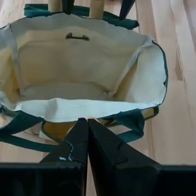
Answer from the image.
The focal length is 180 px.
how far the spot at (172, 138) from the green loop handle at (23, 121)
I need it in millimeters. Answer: 275 millimeters.
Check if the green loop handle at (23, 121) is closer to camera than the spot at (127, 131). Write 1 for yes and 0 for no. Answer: 1
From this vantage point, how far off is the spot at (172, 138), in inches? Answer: 13.3 inches.
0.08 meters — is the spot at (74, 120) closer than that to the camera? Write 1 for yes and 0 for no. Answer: 0
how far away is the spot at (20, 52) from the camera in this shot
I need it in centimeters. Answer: 20.9 centimeters.
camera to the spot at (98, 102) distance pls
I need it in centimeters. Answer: 18.7 centimeters.
